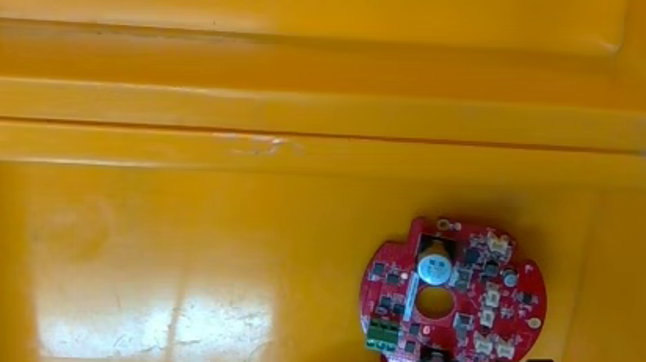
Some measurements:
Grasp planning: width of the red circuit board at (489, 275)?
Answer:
9.0 centimeters
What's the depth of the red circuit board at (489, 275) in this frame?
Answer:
29.3 centimeters
